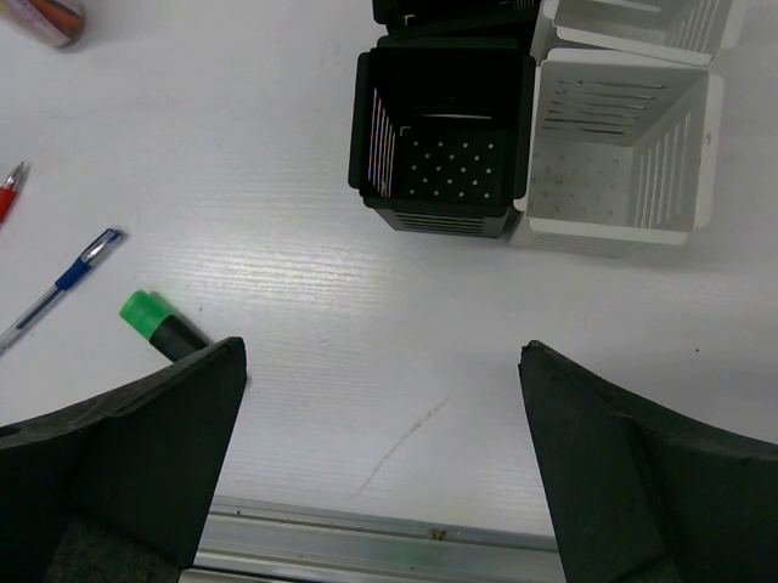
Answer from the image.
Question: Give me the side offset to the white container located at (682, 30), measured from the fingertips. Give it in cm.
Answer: Right: 17 centimetres

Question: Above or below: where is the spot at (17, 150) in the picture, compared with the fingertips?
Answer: Above

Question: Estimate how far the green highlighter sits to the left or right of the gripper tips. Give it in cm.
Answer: Left: 18 centimetres

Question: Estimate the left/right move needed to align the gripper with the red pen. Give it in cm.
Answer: Left: 31 centimetres

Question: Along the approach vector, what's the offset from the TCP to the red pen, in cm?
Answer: 22 centimetres

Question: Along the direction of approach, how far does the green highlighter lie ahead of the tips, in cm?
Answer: 13 centimetres

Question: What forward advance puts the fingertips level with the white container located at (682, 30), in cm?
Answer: 21 centimetres

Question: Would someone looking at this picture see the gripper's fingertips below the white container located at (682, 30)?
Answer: Yes

